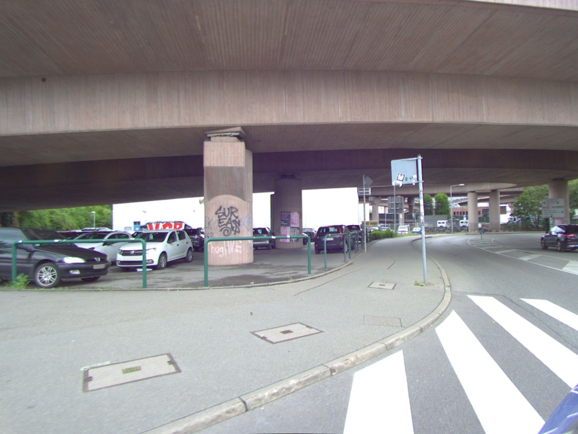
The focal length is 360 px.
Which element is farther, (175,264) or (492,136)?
(492,136)

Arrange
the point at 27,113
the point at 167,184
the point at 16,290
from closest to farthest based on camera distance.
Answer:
the point at 16,290
the point at 27,113
the point at 167,184

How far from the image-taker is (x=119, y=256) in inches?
535

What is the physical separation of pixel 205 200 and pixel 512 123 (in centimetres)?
1342

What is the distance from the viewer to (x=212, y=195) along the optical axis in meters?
14.1

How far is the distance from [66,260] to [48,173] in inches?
779

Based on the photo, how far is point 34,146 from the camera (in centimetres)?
1417

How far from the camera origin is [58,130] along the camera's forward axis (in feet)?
42.1

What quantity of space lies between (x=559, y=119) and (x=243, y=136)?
554 inches

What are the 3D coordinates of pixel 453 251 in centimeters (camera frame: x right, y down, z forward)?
(883, 181, 1912)

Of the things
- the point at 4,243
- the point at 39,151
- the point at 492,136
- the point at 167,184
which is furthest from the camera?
the point at 167,184

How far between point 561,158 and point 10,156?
42849 mm

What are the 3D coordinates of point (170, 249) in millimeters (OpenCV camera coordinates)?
(-4813, 1254, 14684)

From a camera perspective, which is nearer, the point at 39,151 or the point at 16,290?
the point at 16,290

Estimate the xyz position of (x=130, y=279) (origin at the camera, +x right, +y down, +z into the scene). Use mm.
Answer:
(-4243, 1610, 9711)

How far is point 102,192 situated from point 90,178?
4315 mm

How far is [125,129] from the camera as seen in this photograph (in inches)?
511

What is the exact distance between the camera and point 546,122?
1571 cm

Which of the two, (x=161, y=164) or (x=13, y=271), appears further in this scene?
(x=161, y=164)

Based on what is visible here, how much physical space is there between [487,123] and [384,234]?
2490 cm

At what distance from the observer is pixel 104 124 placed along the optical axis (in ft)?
42.2

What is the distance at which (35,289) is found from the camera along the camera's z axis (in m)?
7.55

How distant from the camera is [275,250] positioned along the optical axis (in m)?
23.1
